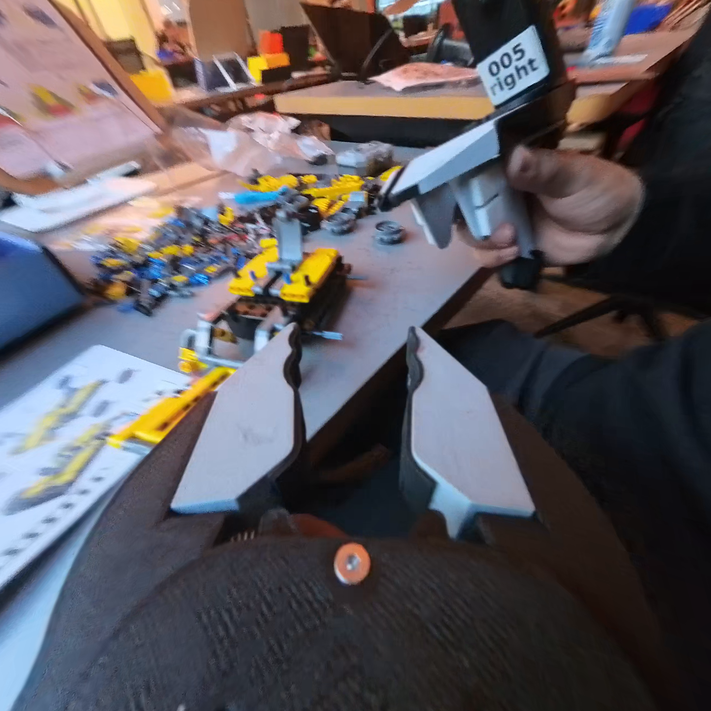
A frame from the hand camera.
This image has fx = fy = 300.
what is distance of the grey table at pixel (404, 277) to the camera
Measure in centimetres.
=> 28.9cm from the camera.
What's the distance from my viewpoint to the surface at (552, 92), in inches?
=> 6.2in.
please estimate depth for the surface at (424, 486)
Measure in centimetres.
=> Roughly 6.9cm.
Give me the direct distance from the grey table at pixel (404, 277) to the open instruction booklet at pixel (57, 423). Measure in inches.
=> The distance is about 11.4in.
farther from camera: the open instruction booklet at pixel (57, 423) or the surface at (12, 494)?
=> The open instruction booklet at pixel (57, 423) is further.
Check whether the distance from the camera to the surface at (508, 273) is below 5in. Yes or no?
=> No
